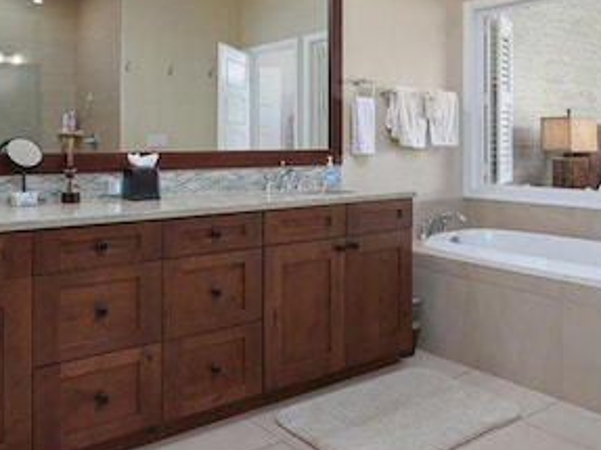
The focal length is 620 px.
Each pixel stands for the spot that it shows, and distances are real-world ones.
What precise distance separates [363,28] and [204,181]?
1.43 m

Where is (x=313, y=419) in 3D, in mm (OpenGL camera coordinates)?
(47, -783, -2711)

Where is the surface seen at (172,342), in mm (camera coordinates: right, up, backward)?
(-491, -434, -2447)

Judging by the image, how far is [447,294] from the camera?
3455 millimetres

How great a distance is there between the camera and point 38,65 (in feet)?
8.20

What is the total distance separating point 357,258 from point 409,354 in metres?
0.74

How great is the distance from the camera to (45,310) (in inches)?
82.9

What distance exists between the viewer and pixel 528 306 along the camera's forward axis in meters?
3.10

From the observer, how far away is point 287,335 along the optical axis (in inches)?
111

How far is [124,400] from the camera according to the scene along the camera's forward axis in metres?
2.35

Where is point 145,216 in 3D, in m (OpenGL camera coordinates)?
(-0.57, 0.04, -2.27)

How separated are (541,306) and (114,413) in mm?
1957

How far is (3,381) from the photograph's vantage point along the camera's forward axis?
6.73ft

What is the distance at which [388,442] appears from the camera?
253cm

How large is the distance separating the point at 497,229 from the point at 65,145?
2855 millimetres

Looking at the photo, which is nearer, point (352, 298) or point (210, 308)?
point (210, 308)

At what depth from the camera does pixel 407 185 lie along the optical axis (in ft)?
13.3

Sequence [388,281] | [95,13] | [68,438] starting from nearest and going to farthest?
[68,438]
[95,13]
[388,281]

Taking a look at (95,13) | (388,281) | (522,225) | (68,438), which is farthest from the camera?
(522,225)

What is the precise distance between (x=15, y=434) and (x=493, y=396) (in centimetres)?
200

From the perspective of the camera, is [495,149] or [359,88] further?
[495,149]

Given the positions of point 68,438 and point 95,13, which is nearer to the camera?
point 68,438

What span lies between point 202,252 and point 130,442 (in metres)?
0.75
